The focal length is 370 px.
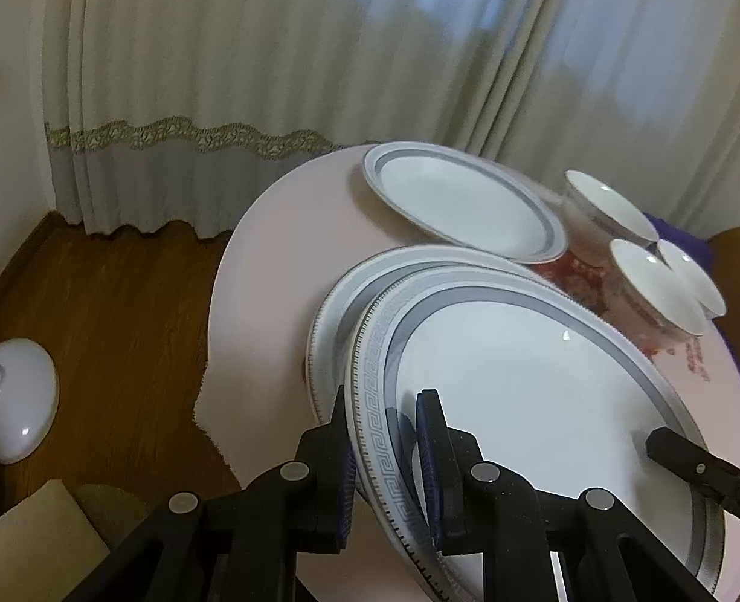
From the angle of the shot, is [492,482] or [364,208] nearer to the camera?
[492,482]

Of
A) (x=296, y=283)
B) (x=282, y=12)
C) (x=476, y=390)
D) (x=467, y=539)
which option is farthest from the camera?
(x=282, y=12)

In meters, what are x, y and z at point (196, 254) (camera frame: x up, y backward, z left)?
(0.173, -1.308, 0.653)

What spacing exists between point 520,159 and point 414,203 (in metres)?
0.916

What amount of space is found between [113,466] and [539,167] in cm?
155.1

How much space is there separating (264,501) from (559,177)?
135.1 centimetres

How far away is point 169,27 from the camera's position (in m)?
0.717

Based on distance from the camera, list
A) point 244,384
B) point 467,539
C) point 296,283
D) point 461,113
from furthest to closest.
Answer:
point 461,113 > point 296,283 > point 244,384 > point 467,539

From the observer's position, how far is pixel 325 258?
0.969 feet

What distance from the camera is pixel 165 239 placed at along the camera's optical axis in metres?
1.322

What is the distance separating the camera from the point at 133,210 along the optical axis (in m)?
1.145

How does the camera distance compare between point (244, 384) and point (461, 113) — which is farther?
point (461, 113)

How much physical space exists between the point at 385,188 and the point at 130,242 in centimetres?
131.5

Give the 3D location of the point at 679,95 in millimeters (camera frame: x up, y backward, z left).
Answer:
(730, -839, -1071)

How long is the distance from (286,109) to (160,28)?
0.465 metres

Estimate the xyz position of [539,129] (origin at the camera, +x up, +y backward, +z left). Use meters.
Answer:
(0.544, -1.015, -0.527)

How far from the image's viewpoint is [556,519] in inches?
2.67

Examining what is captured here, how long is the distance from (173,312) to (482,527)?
1248mm

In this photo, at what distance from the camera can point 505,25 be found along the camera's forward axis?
743 mm

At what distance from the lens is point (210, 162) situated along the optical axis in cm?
105.0

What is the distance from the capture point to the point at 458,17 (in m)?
0.770

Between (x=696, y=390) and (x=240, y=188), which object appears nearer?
(x=696, y=390)

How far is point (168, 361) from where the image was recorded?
998mm
